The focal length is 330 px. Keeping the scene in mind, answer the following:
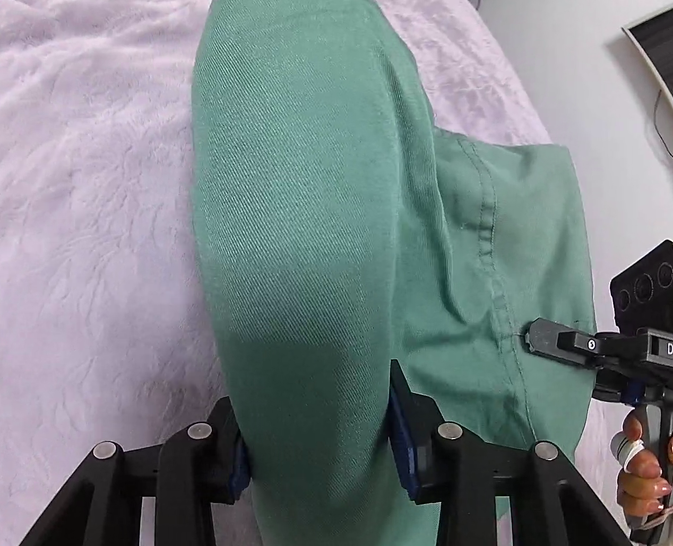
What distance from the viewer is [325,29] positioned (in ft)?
0.241

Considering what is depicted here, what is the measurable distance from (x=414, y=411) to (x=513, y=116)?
0.432m

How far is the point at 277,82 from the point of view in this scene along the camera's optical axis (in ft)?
0.224

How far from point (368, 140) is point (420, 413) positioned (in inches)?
2.96

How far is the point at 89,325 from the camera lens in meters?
0.128

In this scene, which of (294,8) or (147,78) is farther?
(147,78)

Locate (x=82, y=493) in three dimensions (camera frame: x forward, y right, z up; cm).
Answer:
(4.3, -5.6, -4.9)

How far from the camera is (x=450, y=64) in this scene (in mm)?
338

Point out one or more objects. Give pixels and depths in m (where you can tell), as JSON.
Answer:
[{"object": "green garment", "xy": [301, 198], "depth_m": 0.071}, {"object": "lavender plush bedspread", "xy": [46, 186]}]

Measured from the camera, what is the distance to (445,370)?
0.174 m

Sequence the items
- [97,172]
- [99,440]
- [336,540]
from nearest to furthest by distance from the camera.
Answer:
[336,540] < [99,440] < [97,172]

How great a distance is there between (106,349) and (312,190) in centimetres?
13.5

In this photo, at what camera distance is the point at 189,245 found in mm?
175

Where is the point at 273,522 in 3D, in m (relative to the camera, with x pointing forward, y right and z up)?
(0.089, -0.021, -0.088)

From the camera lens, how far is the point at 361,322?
7.9 cm

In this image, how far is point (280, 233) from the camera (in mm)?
70

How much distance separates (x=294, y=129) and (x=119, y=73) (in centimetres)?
19.7
